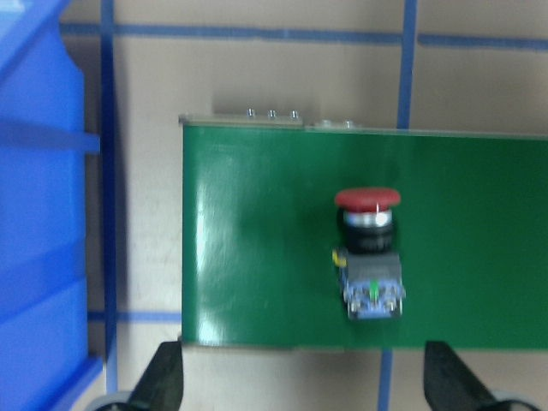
The three-part move needed to put the fingertips on the red-capped button is 0.049 meters right, 0.052 meters up and 0.100 meters forward.
